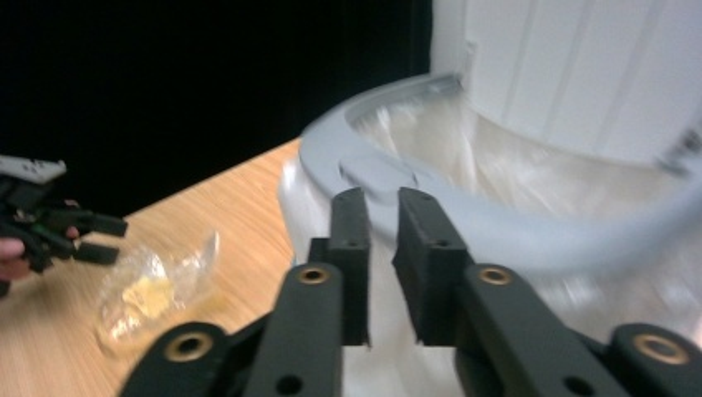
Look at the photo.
[request] I'd like the distance from the camera to point (519, 47). [cm] Tell me briefly.
[reply] Seen from the camera, point (519, 47) lies at a depth of 24 cm.
[request] Seen from the camera, which is farther off, point (520, 217) or point (95, 96)? Tell me briefly.
[reply] Of point (520, 217) and point (95, 96), the more remote from the camera is point (95, 96).
[request] Of point (93, 174) and point (28, 224), which has the smaller depth? Tell me briefly.
[reply] Looking at point (93, 174) and point (28, 224), what sits nearer the lens is point (28, 224).
